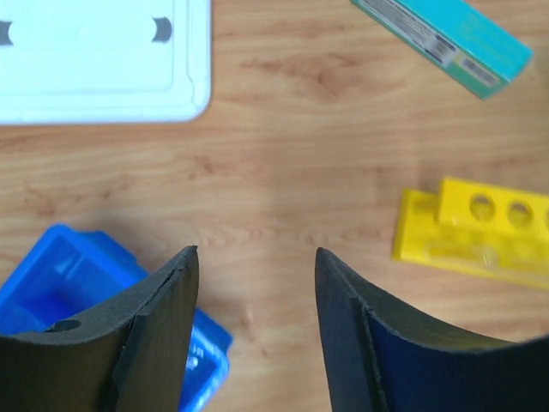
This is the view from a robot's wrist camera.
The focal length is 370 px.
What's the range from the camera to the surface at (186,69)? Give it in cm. 40.3
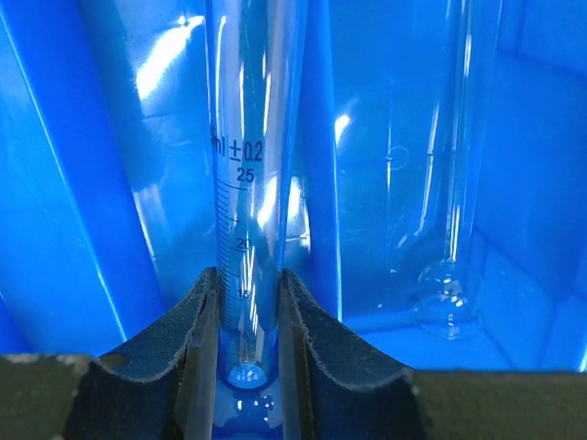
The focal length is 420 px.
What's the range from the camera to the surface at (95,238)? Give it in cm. 13.6
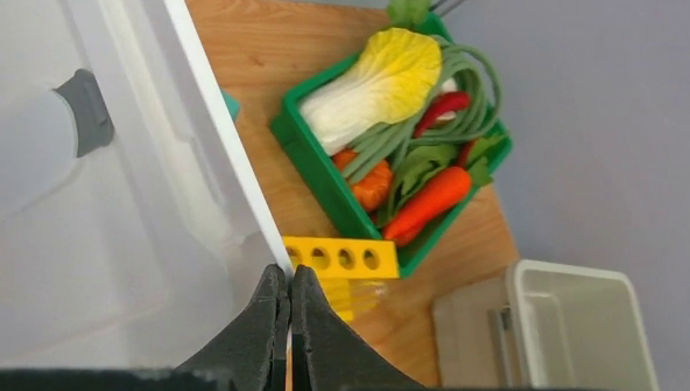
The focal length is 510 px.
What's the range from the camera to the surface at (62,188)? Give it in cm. 16.3
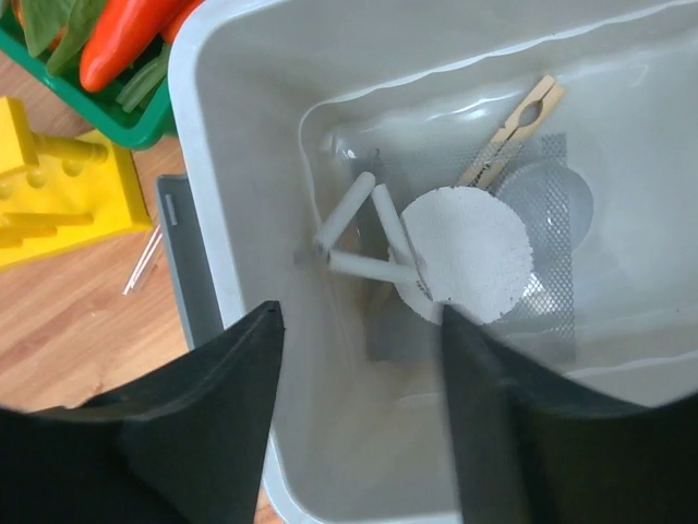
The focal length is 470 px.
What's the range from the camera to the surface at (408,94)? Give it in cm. 27.3
